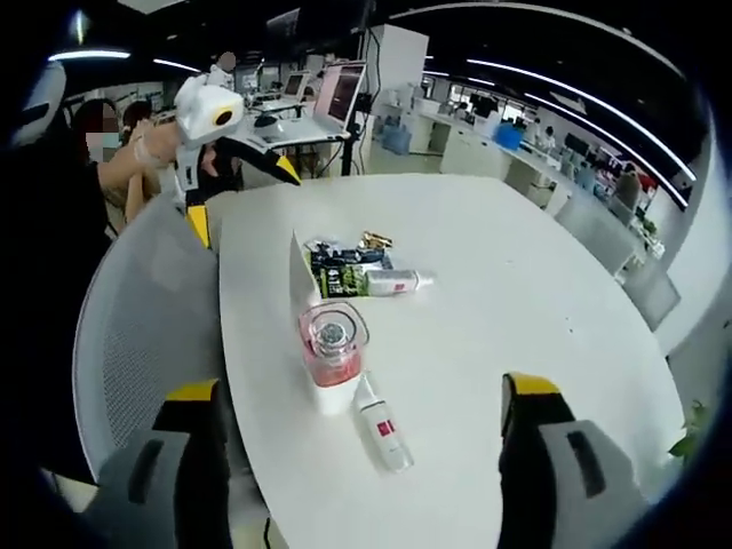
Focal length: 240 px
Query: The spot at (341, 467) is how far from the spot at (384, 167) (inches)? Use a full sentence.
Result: A string stretched from the spot at (384, 167) to the spot at (341, 467) would measure 120.9 in.
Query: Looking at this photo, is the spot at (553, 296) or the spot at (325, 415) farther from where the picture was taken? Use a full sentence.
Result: In terms of distance to the camera, between the spot at (553, 296) and the spot at (325, 415) the larger belongs to the spot at (553, 296).
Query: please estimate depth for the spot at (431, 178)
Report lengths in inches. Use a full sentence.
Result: The spot at (431, 178) lies at roughly 30.9 in from the camera.
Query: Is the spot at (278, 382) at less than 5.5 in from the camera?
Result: no
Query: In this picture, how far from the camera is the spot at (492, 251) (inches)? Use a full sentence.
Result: Along the camera's viewing axis, the spot at (492, 251) is 20.0 in out.
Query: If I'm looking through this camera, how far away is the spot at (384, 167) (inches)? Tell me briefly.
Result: The spot at (384, 167) is at a depth of 111.4 in.
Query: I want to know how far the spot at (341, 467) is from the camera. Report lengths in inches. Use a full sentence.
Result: Along the camera's viewing axis, the spot at (341, 467) is 7.6 in out.
